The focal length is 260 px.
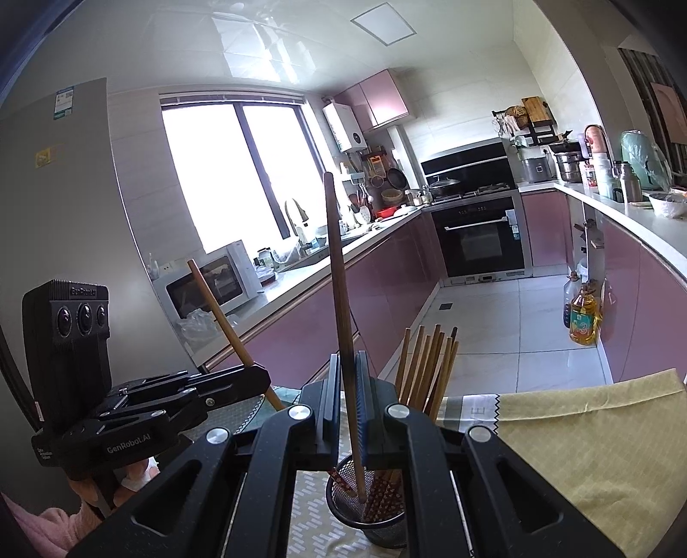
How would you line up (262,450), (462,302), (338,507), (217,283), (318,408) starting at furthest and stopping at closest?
(462,302)
(217,283)
(338,507)
(318,408)
(262,450)

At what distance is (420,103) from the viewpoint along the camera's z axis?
2.107 m

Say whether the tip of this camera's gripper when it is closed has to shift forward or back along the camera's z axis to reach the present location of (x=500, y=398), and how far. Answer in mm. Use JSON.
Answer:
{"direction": "forward", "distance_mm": 165}

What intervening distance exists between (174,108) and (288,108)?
45.94 inches

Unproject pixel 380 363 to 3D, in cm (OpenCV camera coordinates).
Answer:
(20.4, 38.1, 148.1)

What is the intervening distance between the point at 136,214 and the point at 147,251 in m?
0.202

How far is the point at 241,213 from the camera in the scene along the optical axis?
1.594 m

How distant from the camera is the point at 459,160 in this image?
212.1 centimetres

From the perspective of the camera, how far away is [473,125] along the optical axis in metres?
1.953

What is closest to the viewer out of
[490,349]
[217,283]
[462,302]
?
[217,283]

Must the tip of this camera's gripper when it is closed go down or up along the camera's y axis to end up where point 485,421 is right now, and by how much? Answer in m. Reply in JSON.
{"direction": "down", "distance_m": 0.124}

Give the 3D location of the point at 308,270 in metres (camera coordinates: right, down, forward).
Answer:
(-0.172, -0.123, 1.217)

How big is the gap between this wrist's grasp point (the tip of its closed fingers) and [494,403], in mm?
279

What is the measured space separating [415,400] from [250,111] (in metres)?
2.307

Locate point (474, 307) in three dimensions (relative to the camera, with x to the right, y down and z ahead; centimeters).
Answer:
(101.0, 8.5, 188.7)

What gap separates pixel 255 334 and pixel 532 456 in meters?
0.841

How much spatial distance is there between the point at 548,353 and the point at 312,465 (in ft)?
5.193

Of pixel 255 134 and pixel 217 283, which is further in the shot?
pixel 255 134

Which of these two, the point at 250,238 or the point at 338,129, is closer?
the point at 250,238

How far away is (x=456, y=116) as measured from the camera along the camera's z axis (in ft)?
6.546

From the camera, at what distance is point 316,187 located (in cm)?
224.2

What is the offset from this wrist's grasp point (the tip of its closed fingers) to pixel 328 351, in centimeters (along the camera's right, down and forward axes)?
(-7.3, 20.4, 101.5)

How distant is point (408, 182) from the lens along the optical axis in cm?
258.2

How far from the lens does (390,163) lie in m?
2.576

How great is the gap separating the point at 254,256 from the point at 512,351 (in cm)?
172.0

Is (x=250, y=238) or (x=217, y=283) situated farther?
(x=250, y=238)

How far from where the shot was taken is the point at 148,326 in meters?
0.512
